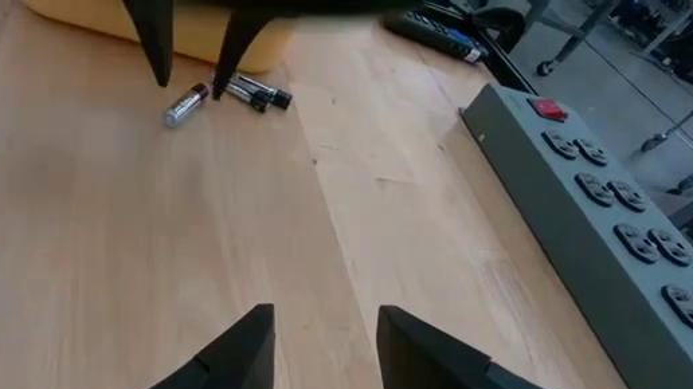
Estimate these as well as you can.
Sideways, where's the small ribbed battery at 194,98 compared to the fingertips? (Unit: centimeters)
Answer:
6.9 left
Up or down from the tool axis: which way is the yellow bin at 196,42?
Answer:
up
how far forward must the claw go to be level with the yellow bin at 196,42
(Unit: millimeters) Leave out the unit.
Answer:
229
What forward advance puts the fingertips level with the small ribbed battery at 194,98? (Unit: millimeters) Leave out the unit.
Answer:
189
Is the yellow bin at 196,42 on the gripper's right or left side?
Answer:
left
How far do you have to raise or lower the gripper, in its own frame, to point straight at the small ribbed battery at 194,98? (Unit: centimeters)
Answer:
4.5 up
